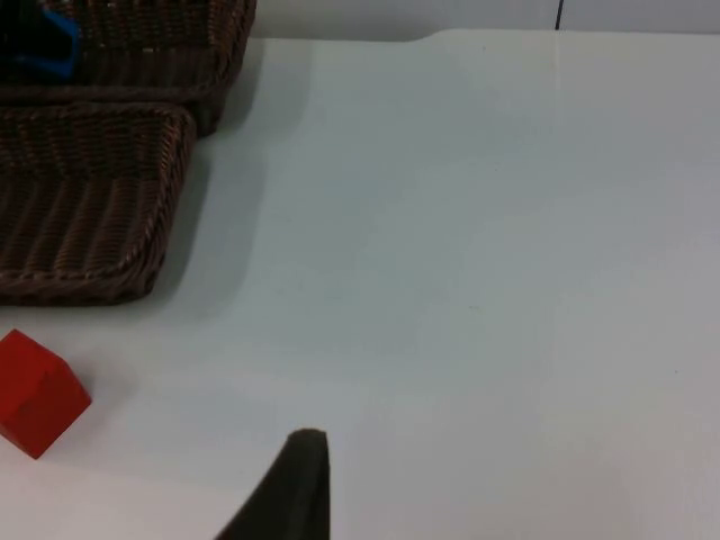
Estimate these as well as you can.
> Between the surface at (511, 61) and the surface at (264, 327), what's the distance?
Close to 39.0 cm.
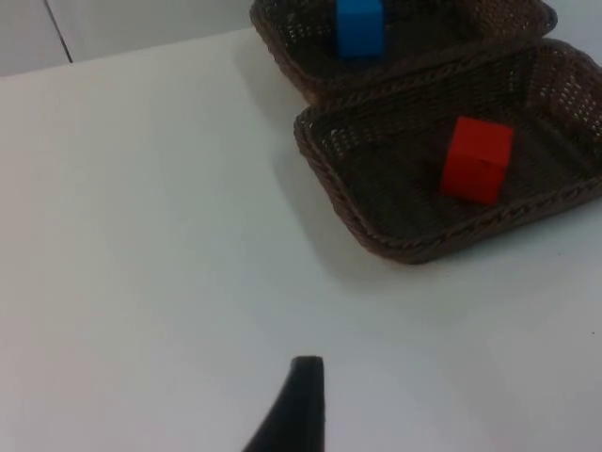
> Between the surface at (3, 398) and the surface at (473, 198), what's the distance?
Close to 41.1 cm.
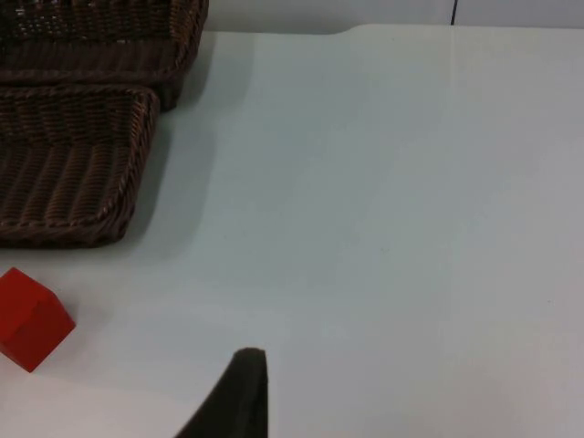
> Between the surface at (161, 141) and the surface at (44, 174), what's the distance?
Close to 12.2 cm.
